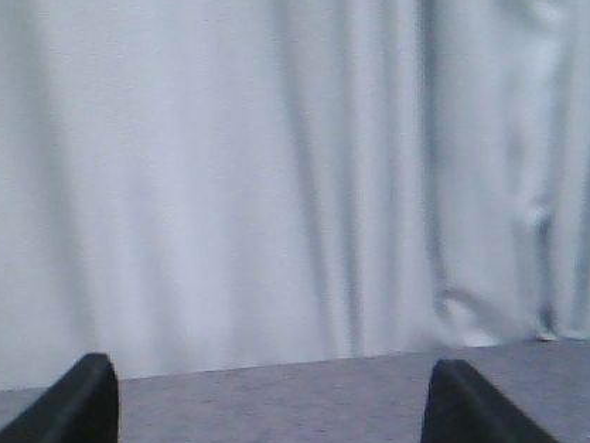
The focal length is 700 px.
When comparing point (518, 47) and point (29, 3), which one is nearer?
point (29, 3)

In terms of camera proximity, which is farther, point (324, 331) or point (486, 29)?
point (324, 331)

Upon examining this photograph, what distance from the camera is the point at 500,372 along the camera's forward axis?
2.033ft

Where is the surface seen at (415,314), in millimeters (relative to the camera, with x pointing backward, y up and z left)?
(-613, -81, -105)

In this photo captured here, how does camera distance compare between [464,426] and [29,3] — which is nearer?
[464,426]

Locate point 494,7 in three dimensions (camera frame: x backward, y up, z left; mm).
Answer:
(-519, 158, -147)

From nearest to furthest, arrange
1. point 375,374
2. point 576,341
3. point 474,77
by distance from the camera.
point 474,77, point 375,374, point 576,341

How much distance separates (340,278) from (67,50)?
28.9cm

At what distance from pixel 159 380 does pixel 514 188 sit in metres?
0.337

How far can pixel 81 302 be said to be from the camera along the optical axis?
57.2cm

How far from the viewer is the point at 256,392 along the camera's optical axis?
0.584 metres

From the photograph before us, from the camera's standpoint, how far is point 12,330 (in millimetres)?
555

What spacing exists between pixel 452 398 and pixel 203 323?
1.664ft

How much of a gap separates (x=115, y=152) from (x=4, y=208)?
0.092m

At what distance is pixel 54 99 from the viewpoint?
0.524 m

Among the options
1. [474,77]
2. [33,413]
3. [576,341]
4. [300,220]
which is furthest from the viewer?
[576,341]

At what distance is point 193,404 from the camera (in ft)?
1.867

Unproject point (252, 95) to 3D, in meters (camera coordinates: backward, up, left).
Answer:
(-0.518, 0.094, 0.032)

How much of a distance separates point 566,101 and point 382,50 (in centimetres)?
15.7

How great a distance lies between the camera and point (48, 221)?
0.537 meters

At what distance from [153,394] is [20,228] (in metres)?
0.174

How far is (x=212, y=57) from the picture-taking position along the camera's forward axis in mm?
502

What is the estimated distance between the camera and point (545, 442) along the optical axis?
90mm
